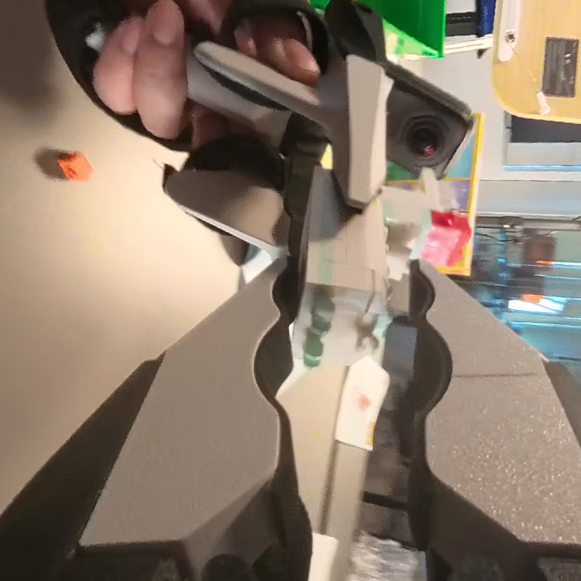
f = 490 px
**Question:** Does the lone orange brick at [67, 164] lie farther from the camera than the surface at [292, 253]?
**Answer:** yes

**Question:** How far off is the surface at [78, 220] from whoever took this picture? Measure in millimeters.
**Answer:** About 245 mm from the camera.

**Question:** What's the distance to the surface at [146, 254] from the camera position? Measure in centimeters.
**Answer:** Approximately 28.6 cm.

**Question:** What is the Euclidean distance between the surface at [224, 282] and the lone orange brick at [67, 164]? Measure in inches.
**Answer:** Straight line: 5.7 in.

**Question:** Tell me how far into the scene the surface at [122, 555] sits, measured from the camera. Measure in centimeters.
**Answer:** I'd say 6.5 cm.

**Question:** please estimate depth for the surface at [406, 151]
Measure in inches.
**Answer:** About 10.5 in.

